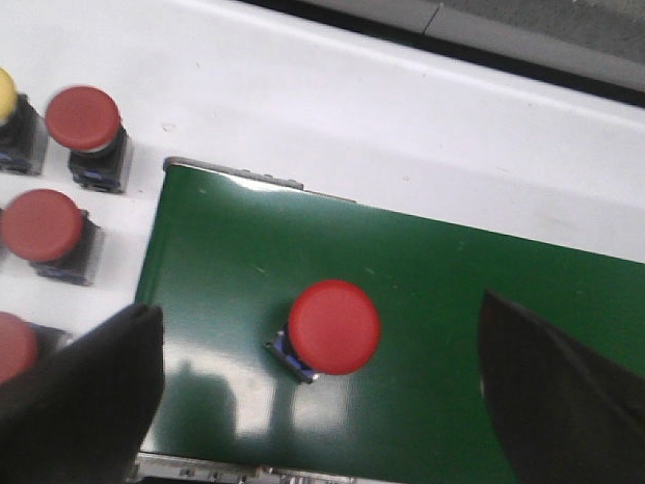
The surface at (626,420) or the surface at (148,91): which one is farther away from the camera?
the surface at (148,91)
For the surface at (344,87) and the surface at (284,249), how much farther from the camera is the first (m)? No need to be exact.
0.11 metres
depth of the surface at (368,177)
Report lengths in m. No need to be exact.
0.39 metres
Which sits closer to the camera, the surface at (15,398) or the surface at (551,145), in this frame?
the surface at (15,398)
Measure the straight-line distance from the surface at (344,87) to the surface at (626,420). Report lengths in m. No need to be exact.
0.36 metres
